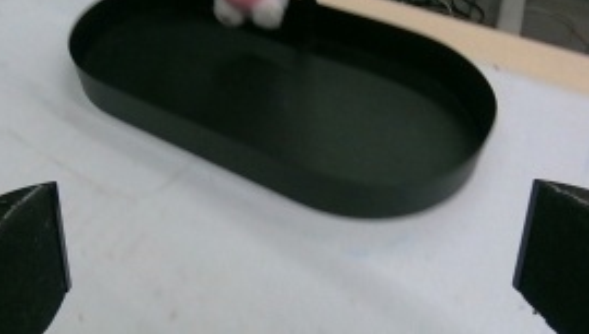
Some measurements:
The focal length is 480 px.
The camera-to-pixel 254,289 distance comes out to 0.23 metres.
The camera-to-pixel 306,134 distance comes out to 0.31 metres.
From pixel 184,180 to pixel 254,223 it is 0.05 metres.
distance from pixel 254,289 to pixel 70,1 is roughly 0.34 metres
